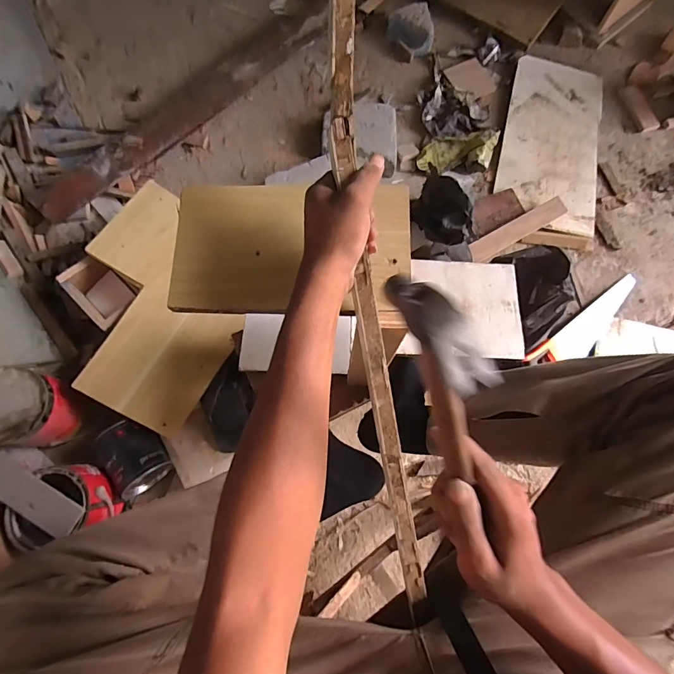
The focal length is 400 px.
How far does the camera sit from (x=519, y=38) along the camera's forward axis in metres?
1.214

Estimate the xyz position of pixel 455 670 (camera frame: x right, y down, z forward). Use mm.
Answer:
(106, 299, 360)

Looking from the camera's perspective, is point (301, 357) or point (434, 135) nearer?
point (301, 357)

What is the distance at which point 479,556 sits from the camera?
11.39 inches

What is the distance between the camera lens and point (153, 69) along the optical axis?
4.011 feet

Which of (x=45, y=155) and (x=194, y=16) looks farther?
(x=194, y=16)

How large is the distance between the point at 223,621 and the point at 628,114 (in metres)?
1.534

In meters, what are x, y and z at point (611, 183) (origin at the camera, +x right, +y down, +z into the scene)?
(0.758, -0.425, 1.108)

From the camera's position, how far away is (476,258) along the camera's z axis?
1.059 m

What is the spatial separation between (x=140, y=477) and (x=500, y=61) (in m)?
1.485

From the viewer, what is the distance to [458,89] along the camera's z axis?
1173 mm

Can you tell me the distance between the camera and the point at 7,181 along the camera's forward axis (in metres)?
1.082

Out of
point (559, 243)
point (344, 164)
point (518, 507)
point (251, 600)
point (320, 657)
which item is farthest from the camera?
point (559, 243)

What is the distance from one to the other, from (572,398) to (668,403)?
0.090 meters

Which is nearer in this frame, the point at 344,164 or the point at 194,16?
the point at 344,164

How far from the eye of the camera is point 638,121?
1.155m

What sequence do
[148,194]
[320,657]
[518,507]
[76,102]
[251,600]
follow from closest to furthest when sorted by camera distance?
[251,600]
[518,507]
[320,657]
[148,194]
[76,102]

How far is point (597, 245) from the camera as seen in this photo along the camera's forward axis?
105.4 centimetres

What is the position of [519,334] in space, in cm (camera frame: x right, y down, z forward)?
(26.8, -0.3, 59.0)

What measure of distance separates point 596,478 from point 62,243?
4.038 ft

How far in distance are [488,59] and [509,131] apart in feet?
0.857

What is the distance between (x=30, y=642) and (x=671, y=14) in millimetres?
2154

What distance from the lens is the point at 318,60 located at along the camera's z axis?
1.227 m
